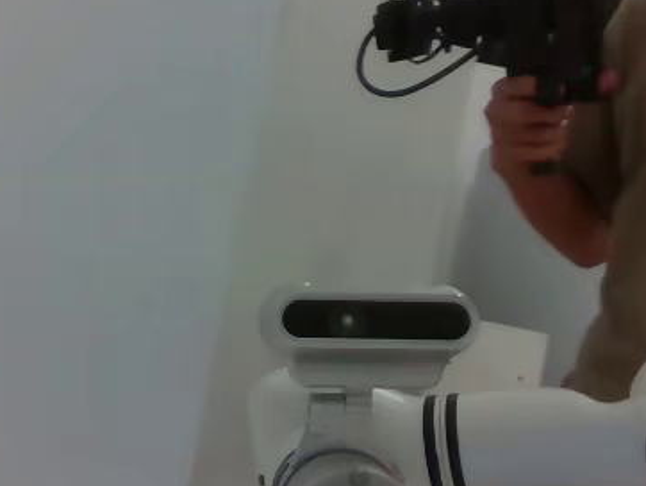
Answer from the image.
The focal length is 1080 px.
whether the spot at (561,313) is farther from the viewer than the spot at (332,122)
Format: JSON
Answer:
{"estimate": true}
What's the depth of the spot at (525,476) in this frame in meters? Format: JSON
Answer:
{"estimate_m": 0.59}
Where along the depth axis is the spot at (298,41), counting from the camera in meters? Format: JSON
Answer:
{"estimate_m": 2.07}
